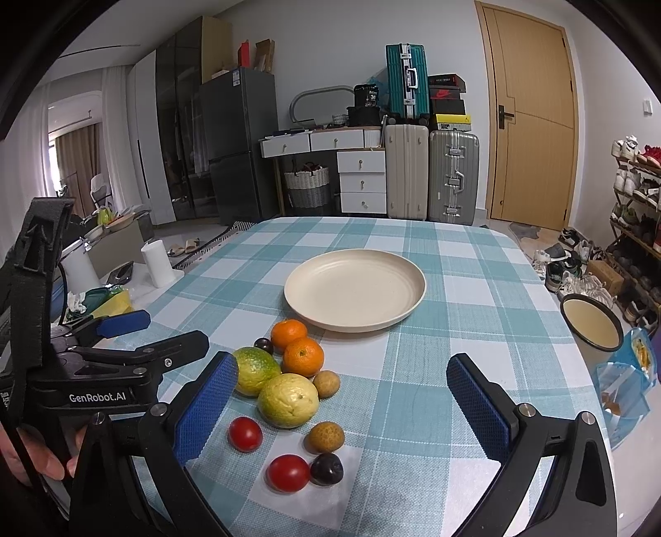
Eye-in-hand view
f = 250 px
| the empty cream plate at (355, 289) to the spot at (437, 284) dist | 131 millimetres. |
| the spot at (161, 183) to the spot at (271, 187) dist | 1610 millimetres. |
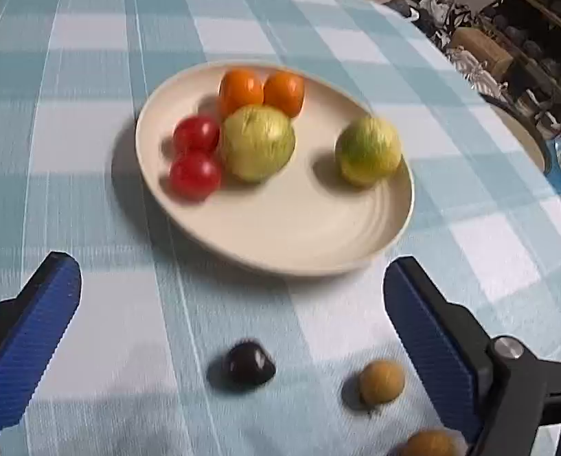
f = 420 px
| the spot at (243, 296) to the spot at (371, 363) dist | 93 millimetres. |
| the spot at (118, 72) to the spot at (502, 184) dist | 433 millimetres. |
